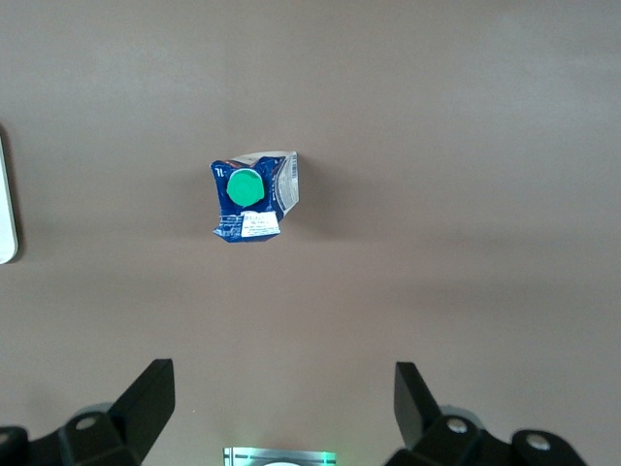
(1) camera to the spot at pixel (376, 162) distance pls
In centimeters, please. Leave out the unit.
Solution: 52.3
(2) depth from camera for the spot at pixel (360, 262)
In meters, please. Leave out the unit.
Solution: 0.560
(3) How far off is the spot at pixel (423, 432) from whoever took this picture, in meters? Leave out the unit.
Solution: 0.112
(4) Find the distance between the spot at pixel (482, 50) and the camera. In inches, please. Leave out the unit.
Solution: 19.0
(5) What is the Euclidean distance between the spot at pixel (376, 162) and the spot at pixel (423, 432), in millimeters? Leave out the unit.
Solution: 444
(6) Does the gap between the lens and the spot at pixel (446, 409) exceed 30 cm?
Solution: Yes
